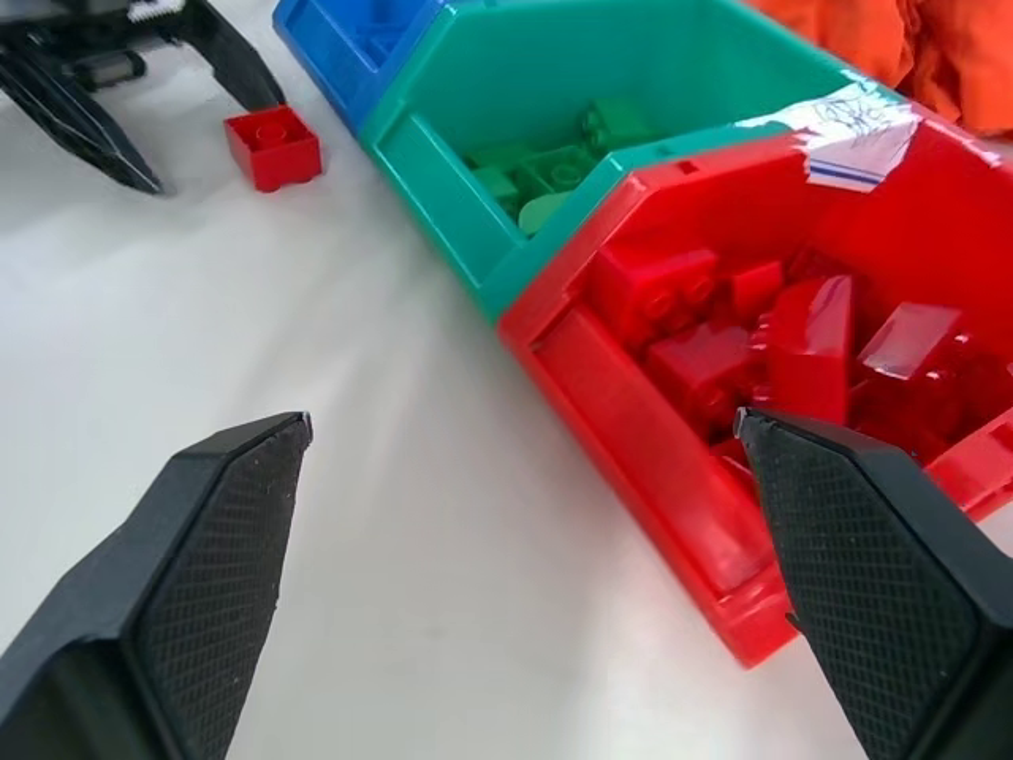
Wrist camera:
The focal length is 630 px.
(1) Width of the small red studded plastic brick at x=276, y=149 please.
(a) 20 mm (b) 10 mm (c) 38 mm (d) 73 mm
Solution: c
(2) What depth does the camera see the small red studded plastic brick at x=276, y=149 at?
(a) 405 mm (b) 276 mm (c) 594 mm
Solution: b
